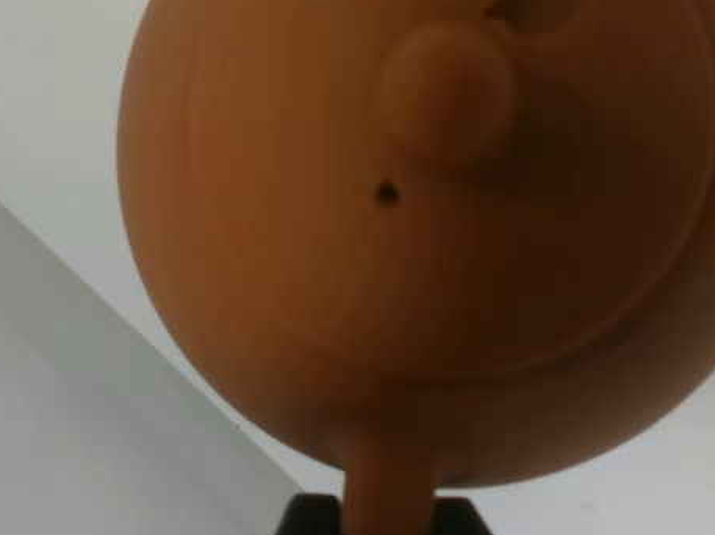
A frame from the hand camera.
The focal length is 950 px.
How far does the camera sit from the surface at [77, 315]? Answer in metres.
Depth: 0.406 metres.

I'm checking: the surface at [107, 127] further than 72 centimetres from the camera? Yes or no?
No.

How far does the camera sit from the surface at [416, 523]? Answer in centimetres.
Maybe 9.7 centimetres.

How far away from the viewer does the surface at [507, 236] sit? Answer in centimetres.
Close to 9.1 centimetres.

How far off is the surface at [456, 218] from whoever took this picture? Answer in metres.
It's roughly 0.090 metres from the lens.

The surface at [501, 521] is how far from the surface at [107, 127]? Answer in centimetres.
19.2 centimetres or so.

